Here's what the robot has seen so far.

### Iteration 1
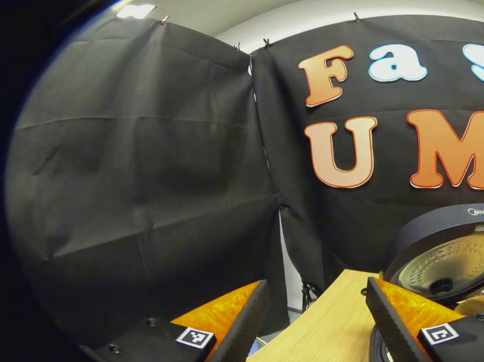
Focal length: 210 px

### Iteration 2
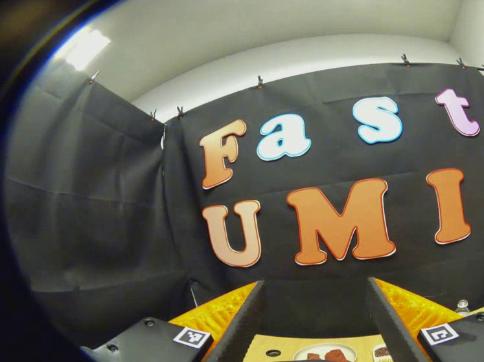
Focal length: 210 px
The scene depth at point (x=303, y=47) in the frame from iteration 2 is 94.7 centimetres.
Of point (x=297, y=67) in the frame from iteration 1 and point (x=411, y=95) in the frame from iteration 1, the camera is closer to point (x=411, y=95) in the frame from iteration 1.
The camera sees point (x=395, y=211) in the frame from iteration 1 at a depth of 56.2 centimetres.
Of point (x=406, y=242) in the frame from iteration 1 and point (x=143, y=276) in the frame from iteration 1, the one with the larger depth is point (x=143, y=276) in the frame from iteration 1.
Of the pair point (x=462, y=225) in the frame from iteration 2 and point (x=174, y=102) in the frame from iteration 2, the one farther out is point (x=174, y=102) in the frame from iteration 2.
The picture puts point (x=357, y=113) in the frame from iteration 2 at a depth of 63.8 centimetres.
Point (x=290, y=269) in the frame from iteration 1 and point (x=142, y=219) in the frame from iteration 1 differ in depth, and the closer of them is point (x=142, y=219) in the frame from iteration 1.
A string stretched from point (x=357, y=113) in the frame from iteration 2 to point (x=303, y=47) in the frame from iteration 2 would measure 68.5 centimetres.
